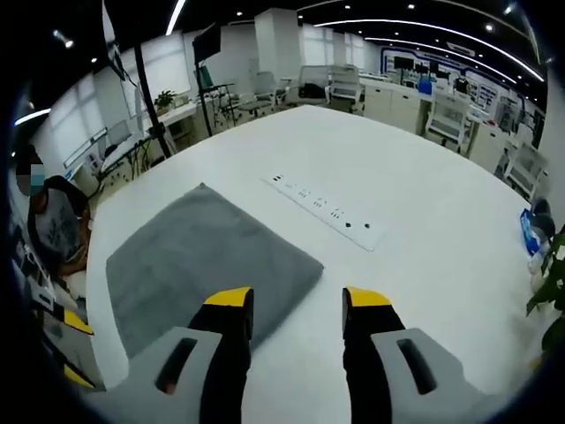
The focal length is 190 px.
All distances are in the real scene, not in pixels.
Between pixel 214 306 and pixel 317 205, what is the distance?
0.302m

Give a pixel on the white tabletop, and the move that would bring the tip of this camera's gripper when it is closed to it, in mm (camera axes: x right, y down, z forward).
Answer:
(424, 177), offset (339, -135, 273)

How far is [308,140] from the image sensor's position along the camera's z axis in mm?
593

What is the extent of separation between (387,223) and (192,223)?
1.270 ft

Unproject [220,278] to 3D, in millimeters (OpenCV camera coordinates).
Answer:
(-111, 111, 262)

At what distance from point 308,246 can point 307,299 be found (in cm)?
8.9

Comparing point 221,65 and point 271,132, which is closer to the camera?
point 271,132

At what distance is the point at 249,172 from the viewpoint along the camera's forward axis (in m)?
0.474

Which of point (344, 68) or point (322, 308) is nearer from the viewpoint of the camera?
point (322, 308)

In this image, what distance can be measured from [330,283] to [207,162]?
0.512 m

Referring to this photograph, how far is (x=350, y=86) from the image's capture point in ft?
7.275

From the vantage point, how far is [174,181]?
1.628 ft

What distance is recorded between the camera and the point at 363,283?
0.773 ft

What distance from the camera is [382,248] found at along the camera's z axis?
274 mm

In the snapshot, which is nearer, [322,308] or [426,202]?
[322,308]

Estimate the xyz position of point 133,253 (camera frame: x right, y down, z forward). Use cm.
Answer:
(-35.8, 10.6, 30.1)

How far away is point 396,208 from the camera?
332 millimetres

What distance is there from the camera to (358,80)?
211.8cm
